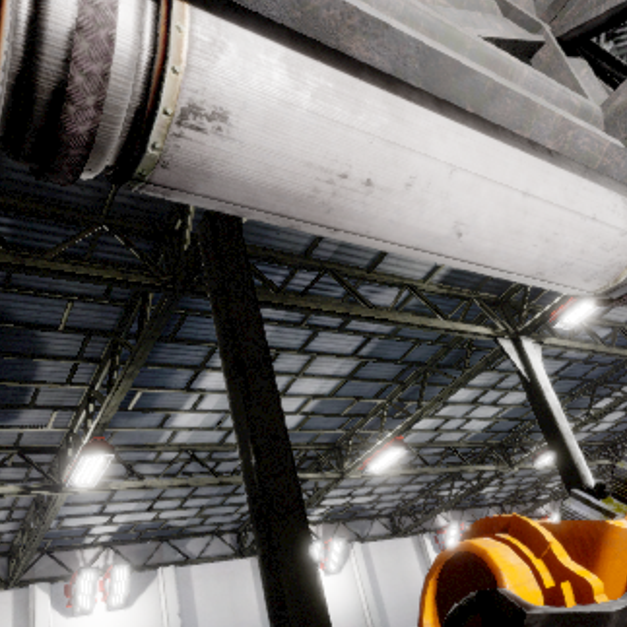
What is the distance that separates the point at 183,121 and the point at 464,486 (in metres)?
28.0

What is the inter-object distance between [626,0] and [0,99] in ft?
6.00

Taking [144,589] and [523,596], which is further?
[144,589]

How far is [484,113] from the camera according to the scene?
1.67m

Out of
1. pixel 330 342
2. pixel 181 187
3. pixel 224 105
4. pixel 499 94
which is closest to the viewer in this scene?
pixel 224 105

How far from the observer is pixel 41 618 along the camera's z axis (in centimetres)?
1924

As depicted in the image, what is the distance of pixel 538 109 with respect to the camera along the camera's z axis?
5.56 ft

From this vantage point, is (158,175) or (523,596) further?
(158,175)

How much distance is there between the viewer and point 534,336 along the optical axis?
540 inches

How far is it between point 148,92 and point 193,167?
0.57ft

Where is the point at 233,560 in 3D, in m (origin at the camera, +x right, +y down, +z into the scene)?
(-2.91, 9.37, 23.24)

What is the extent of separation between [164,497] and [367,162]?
64.1 feet

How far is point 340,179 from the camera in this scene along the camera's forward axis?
5.08 ft

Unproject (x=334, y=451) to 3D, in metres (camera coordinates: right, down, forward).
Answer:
(0.73, 4.28, 18.85)

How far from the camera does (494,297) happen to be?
45.2 ft

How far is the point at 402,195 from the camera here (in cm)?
164

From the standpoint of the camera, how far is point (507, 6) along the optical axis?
6.95 feet

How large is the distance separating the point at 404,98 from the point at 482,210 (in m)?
0.39

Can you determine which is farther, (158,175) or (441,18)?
(441,18)

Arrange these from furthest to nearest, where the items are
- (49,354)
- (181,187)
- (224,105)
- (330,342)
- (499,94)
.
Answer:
(330,342), (49,354), (499,94), (181,187), (224,105)

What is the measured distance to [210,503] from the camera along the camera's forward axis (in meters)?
21.0

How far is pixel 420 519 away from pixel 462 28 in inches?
1047

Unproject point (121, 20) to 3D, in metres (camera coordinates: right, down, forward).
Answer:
(-0.34, -0.52, 1.24)
